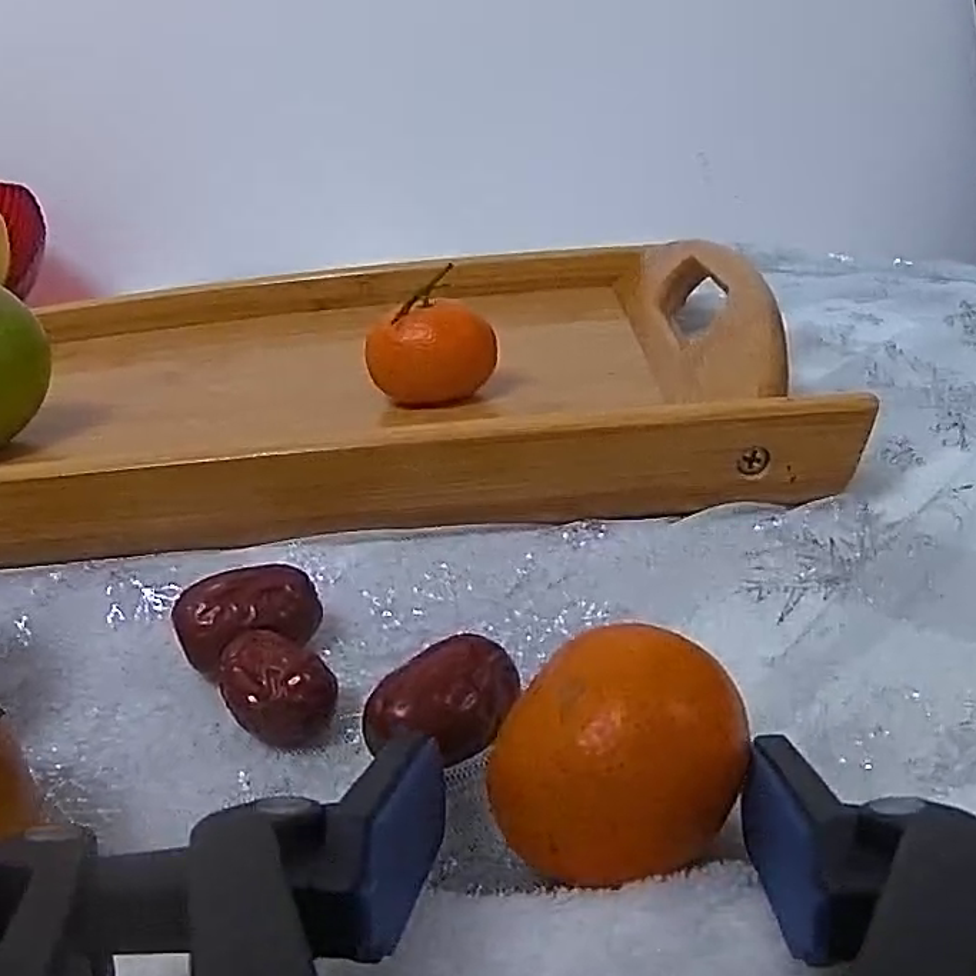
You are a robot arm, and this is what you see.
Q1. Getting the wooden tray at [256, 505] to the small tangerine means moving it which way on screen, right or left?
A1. right

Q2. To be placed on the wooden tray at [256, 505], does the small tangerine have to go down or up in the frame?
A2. down

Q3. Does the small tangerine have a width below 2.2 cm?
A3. no

